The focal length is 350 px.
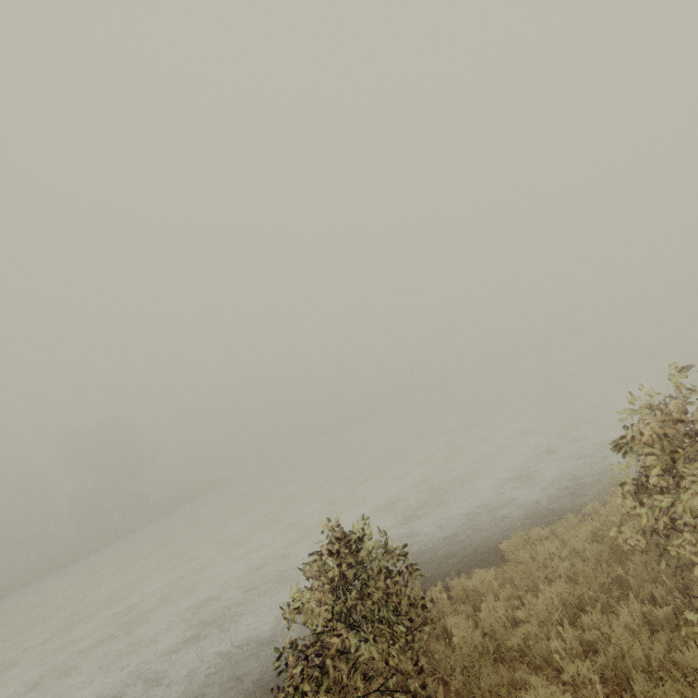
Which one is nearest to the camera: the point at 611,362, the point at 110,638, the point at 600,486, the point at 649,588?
the point at 649,588

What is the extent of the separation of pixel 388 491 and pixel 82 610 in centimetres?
1623

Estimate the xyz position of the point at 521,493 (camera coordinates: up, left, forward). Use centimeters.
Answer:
(-427, -511, 1031)

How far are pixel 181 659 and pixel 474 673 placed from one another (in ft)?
26.5

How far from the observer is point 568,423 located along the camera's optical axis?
50.1 ft

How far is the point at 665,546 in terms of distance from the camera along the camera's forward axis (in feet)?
16.7

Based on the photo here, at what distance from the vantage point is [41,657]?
13.3 metres

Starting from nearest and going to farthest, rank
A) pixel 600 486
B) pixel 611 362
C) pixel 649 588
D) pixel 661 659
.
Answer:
pixel 661 659 < pixel 649 588 < pixel 600 486 < pixel 611 362

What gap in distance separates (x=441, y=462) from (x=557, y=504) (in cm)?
869

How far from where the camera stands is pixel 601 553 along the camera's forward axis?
5820 mm

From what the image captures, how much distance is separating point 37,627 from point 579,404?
29.3m

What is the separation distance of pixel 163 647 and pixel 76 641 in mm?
6520

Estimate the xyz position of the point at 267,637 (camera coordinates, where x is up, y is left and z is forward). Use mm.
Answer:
(-6897, 1943, 8344)

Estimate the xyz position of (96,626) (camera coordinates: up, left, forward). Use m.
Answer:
(-11.26, 10.25, 14.16)

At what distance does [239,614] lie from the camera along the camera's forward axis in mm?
10164

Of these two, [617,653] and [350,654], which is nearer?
[617,653]

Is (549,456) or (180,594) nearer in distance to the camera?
(549,456)

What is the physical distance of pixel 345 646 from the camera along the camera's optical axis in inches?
198

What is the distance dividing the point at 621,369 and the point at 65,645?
1236 inches
